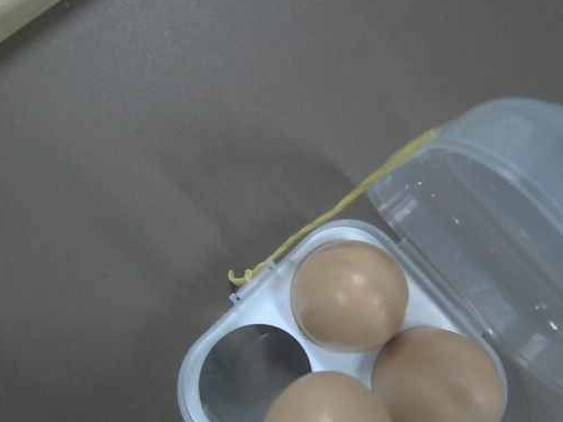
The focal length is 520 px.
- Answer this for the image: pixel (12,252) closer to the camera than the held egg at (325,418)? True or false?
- false
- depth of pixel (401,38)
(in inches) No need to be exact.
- around 10 in
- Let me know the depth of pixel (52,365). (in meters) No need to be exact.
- around 0.21 m
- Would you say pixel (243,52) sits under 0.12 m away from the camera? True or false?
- false
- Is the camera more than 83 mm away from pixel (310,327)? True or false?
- true
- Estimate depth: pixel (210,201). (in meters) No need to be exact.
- around 0.23 m
